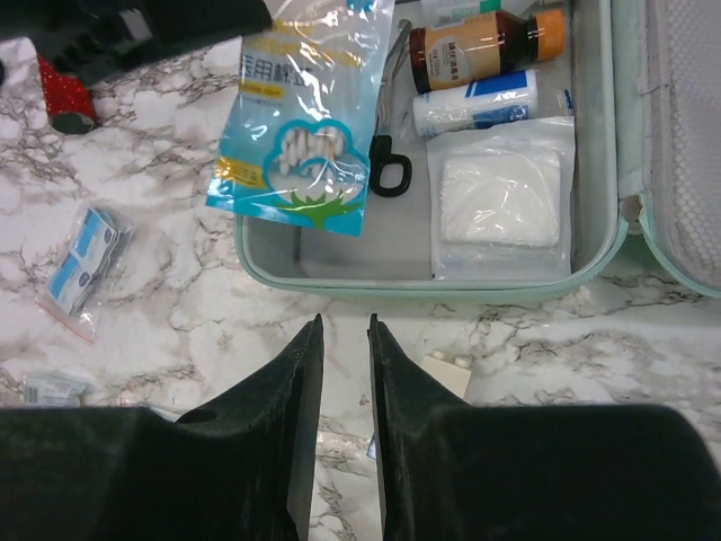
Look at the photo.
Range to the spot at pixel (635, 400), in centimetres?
The camera is 27.7 centimetres from the spot at pixel (635, 400).

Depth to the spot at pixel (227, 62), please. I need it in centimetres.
The camera is 41.3 centimetres from the spot at pixel (227, 62).

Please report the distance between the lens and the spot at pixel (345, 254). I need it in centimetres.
It's about 34.5 centimetres away.

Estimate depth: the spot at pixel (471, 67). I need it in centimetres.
Maybe 29.8 centimetres.

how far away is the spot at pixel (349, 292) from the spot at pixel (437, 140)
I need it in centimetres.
~13.8 centimetres

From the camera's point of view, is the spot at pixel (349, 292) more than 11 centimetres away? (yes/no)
Yes

